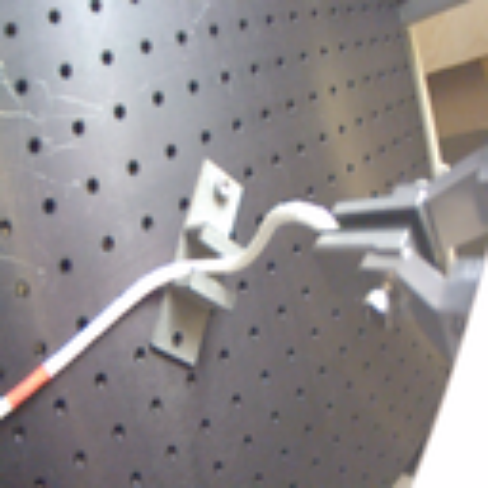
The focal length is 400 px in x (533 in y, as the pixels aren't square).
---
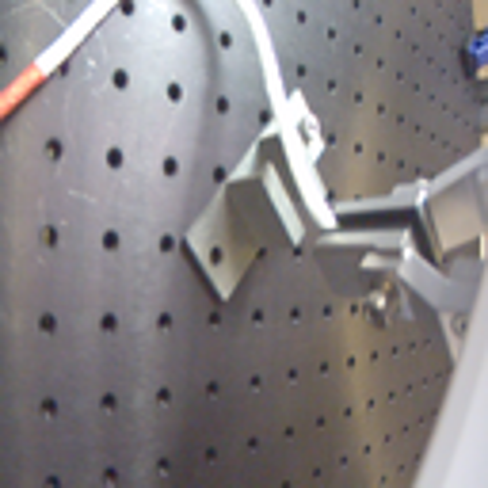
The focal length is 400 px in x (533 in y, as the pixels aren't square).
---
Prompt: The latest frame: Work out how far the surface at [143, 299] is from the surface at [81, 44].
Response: 8.0cm

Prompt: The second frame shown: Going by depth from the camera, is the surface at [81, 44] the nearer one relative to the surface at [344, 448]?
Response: Yes

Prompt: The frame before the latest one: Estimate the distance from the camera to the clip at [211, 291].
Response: 20.7cm

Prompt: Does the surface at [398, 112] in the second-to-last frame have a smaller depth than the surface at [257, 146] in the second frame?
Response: No

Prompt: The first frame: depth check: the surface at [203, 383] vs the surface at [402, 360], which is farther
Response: The surface at [402, 360]

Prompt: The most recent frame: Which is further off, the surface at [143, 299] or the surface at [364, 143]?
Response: The surface at [364, 143]

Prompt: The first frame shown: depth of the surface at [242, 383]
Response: 25.0cm

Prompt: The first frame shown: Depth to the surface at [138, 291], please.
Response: 20.6cm

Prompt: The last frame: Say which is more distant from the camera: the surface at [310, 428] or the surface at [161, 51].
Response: The surface at [310, 428]

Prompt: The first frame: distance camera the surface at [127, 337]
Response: 20.8cm

